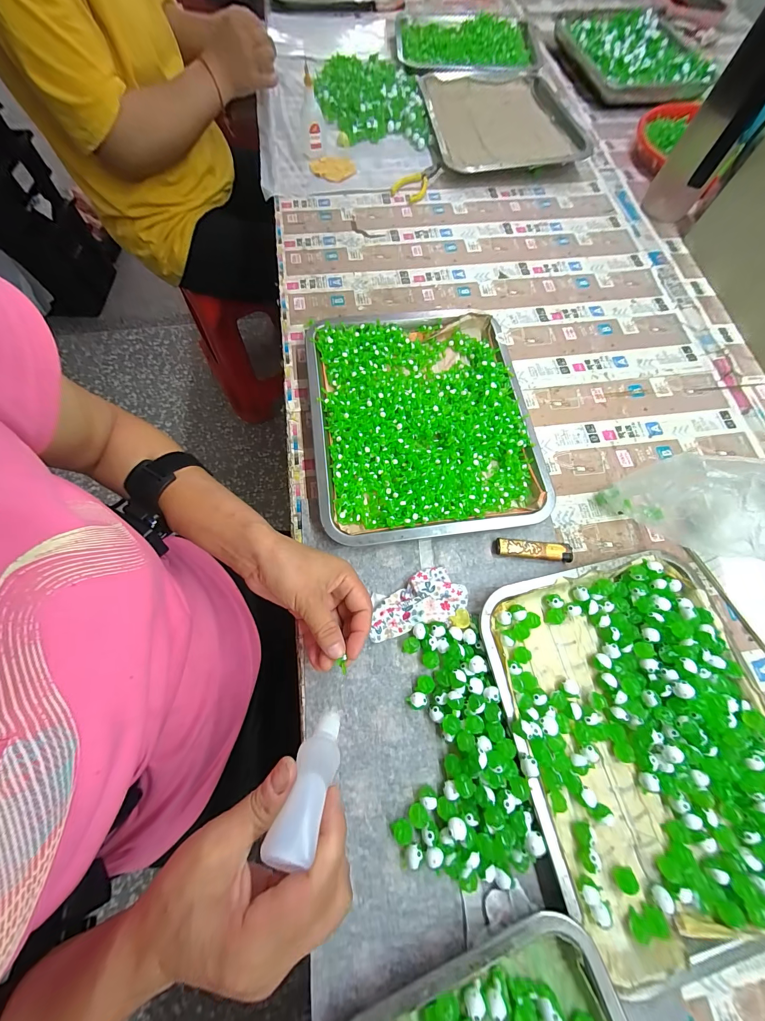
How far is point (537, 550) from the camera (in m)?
0.35
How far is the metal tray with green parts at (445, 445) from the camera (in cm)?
41.2
